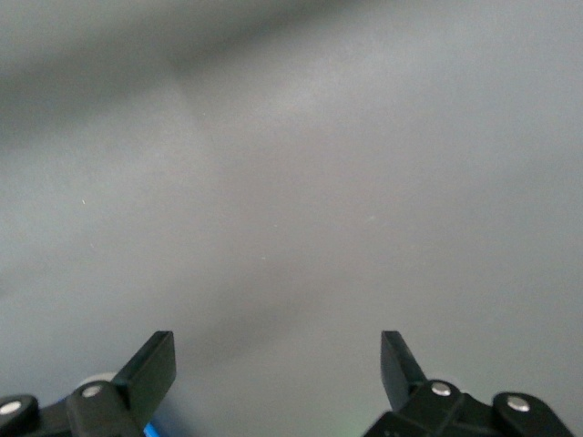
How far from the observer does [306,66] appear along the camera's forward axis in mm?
529

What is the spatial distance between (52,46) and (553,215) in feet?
2.729

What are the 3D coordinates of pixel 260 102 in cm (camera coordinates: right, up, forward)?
(-5.1, 17.9, 53.5)

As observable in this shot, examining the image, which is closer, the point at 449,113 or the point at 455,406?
the point at 455,406

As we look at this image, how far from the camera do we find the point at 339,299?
0.602 metres

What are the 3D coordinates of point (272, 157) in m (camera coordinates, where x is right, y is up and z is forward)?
(-0.033, 0.097, 0.552)

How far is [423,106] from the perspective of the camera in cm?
54.9

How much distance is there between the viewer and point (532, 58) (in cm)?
54.4

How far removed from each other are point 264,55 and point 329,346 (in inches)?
19.19

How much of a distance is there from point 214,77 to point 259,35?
9.1 centimetres

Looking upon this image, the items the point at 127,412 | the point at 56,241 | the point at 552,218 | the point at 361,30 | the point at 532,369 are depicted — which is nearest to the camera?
the point at 127,412

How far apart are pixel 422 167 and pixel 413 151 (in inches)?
1.16

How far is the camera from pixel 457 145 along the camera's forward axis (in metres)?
0.563

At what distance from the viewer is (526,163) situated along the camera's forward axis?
57.5cm

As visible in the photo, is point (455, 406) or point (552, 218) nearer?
point (455, 406)

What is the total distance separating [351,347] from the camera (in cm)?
61.9

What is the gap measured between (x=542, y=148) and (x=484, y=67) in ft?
0.546

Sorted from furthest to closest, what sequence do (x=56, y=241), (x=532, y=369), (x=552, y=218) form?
(x=532, y=369), (x=552, y=218), (x=56, y=241)

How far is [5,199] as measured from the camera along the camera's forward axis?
1.776 feet

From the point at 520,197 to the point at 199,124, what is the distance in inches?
21.15

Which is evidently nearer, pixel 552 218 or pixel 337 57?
pixel 337 57

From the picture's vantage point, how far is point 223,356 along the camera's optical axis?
610 millimetres

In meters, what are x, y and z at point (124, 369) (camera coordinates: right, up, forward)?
(-0.058, -0.051, 0.119)
